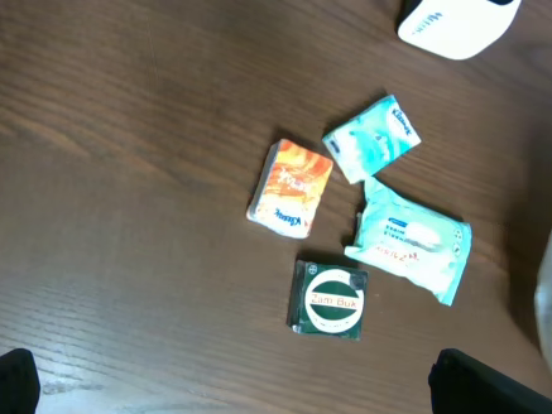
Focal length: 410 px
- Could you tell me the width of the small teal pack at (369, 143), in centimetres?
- 5.1cm
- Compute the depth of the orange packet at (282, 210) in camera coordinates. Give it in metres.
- 0.349m
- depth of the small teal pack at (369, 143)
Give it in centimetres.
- 36.7cm
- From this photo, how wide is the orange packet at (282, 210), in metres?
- 0.055m
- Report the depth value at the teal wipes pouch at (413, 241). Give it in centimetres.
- 37.0cm
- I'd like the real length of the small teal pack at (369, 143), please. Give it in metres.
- 0.076m
